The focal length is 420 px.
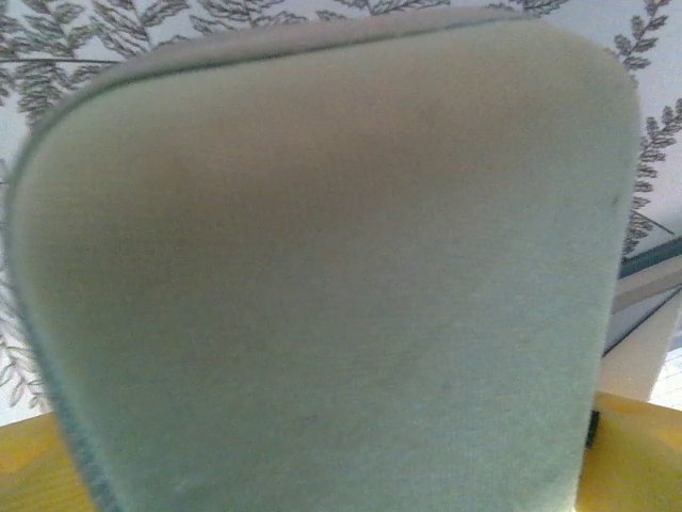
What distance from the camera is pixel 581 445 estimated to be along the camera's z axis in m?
0.07

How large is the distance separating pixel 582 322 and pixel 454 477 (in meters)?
0.03

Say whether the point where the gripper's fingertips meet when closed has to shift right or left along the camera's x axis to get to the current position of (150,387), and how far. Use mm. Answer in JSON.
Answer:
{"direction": "left", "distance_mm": 27}

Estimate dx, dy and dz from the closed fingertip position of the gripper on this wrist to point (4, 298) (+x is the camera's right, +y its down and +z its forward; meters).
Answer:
(-0.082, -0.025, 0.004)

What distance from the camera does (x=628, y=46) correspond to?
0.09 meters

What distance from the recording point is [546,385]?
0.07m

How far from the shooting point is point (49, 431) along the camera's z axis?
0.07 meters

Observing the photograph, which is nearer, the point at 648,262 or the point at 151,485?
the point at 151,485

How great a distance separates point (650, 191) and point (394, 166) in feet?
0.26

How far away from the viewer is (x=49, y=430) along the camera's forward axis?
0.236ft

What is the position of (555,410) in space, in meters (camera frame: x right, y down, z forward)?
(0.035, 0.025, 0.068)

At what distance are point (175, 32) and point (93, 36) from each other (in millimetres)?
16

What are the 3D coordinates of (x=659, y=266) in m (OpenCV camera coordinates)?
(0.077, 0.002, 0.101)

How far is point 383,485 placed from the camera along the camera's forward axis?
63 millimetres

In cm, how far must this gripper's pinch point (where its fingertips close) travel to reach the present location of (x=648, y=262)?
8.1

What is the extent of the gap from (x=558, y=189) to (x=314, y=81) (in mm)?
37

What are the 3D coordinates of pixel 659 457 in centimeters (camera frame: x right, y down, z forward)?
(4.8, 3.0, 6.2)

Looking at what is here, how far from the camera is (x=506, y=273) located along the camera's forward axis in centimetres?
5.8

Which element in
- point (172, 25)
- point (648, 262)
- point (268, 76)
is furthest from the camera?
point (648, 262)

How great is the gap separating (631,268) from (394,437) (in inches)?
3.19

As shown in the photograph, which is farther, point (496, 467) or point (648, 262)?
point (648, 262)

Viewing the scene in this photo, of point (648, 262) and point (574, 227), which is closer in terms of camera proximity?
point (574, 227)

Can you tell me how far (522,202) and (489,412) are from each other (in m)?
0.03

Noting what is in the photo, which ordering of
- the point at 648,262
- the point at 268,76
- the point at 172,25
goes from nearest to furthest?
the point at 268,76 → the point at 172,25 → the point at 648,262

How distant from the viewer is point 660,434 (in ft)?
0.23

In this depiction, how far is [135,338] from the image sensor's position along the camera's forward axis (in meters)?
0.05
